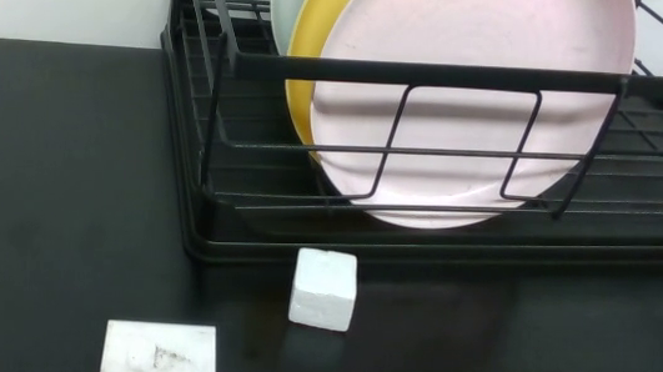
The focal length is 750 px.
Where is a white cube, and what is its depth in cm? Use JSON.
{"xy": [326, 276], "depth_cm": 42.1}
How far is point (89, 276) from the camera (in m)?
0.432
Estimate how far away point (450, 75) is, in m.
0.406
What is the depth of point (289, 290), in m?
0.445
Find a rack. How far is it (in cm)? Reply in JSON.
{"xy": [259, 201], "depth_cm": 48.7}
